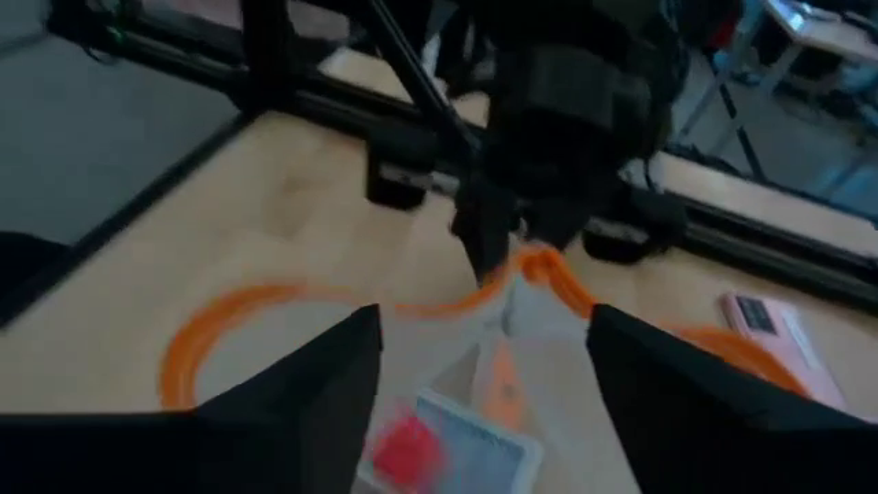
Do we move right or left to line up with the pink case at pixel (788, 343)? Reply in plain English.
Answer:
To line up with the pink case, the gripper must shift right.
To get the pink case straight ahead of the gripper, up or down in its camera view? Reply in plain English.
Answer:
To be aimed dead at the pink case, I should move in my camera view down.
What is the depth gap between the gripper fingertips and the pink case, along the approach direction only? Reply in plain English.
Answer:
Counting only the direction the gripper points, the pink case is ahead of the jaw tips by 24.0 cm.
